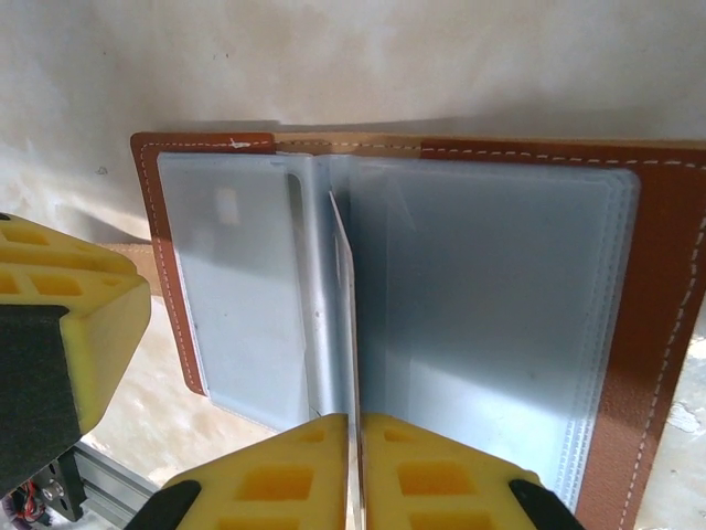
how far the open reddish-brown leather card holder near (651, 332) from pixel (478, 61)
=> Approximately 6.9cm
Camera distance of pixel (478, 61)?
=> Approximately 9.4cm
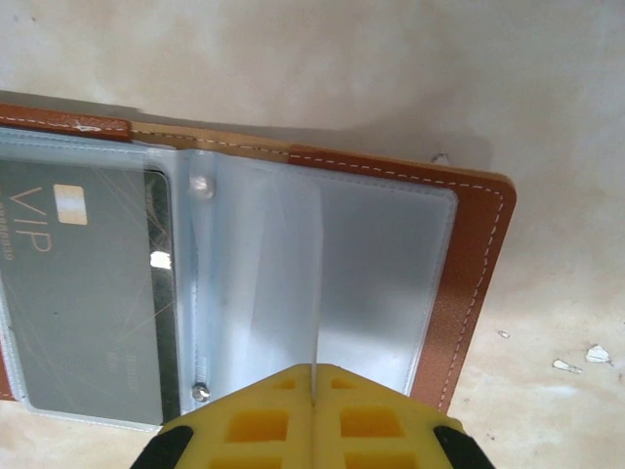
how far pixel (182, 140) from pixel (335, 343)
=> Approximately 7.3cm
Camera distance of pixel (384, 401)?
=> Approximately 7.2cm
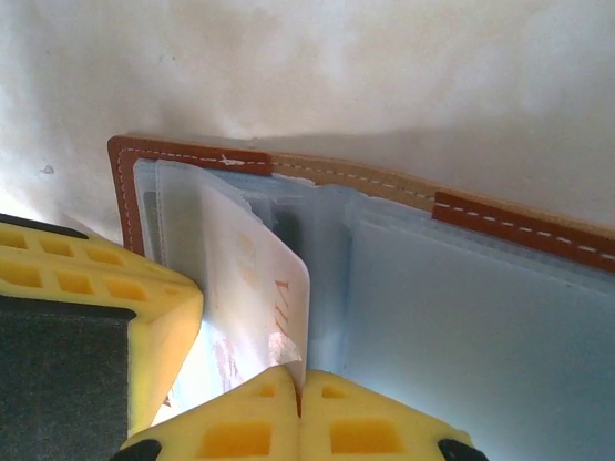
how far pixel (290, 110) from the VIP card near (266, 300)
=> Approximately 4.5cm
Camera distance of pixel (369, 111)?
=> Approximately 9.4cm
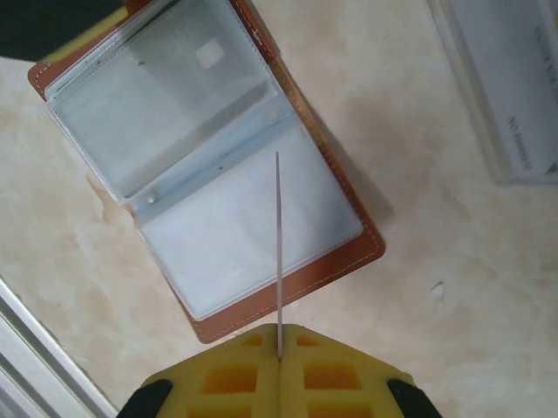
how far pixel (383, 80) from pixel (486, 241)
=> Approximately 9.7cm
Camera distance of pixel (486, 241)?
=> Approximately 17.4cm
